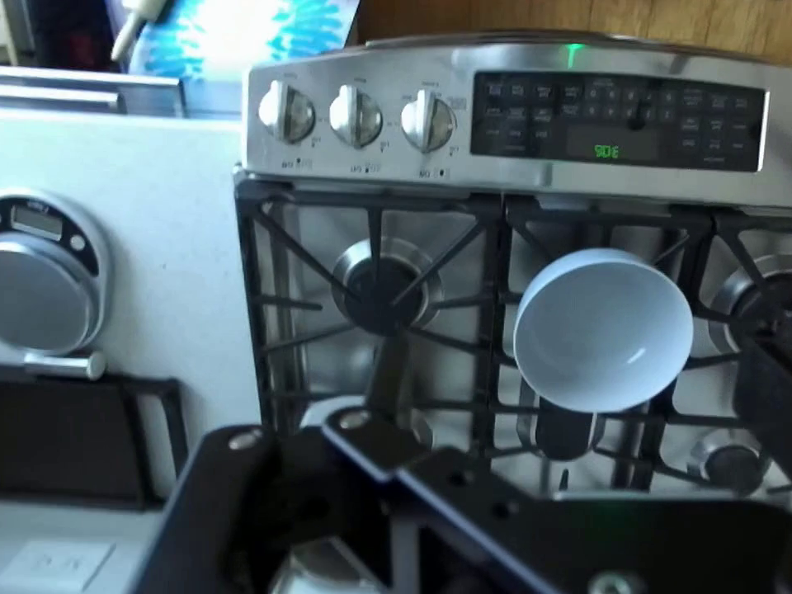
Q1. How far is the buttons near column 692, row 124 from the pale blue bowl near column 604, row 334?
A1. roughly 21.9 centimetres

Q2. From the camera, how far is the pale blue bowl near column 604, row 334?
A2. Close to 60.8 centimetres.

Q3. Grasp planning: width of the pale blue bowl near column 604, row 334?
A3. I'd put it at 16.9 centimetres.

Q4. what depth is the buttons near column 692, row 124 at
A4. Roughly 57.8 centimetres.

